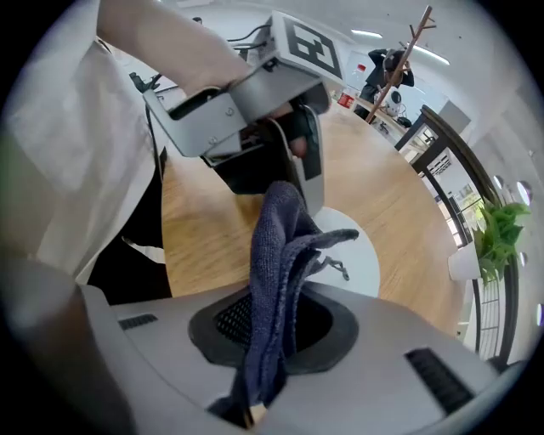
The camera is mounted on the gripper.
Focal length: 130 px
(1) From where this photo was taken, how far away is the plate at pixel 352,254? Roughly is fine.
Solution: Estimated at 6in.
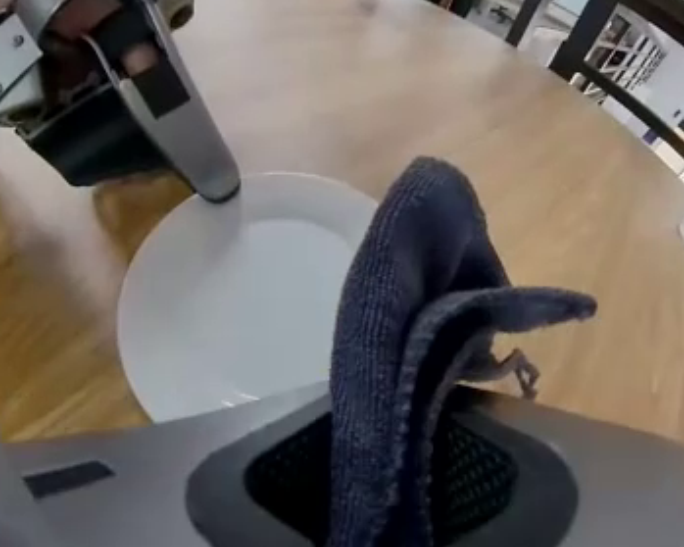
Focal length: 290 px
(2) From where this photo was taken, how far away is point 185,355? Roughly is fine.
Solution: Estimated at 5in.
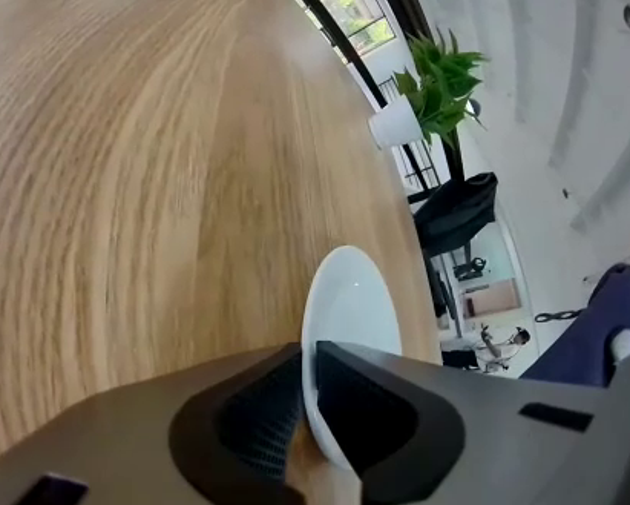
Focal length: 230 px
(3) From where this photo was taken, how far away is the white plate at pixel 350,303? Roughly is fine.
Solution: Estimated at 6in.
